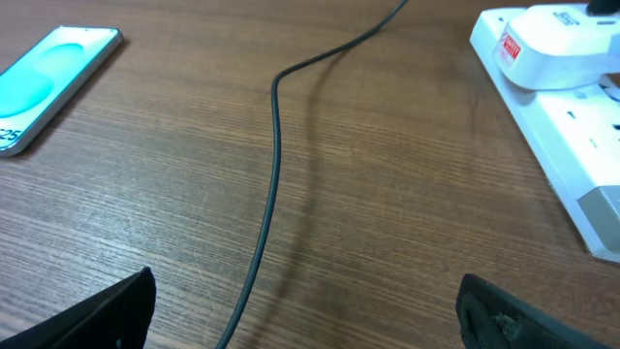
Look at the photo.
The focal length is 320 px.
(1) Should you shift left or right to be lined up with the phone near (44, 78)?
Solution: left
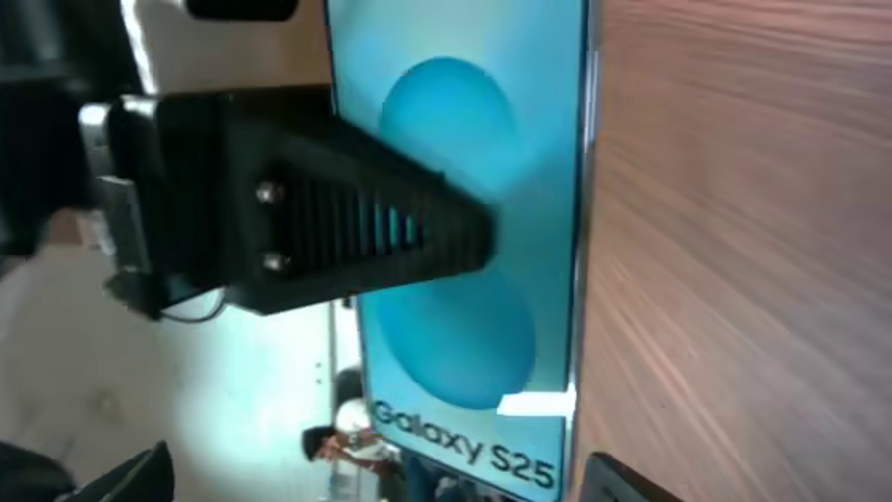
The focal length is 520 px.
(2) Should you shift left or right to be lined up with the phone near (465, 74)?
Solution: right
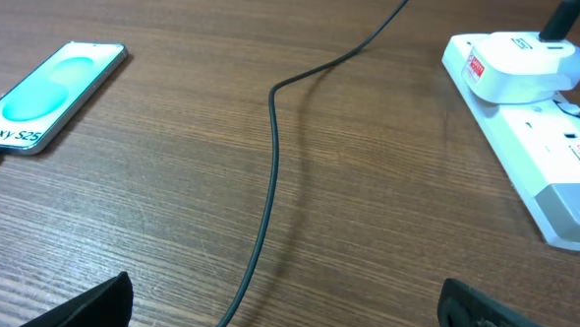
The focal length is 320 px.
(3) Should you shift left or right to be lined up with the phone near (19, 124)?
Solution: left
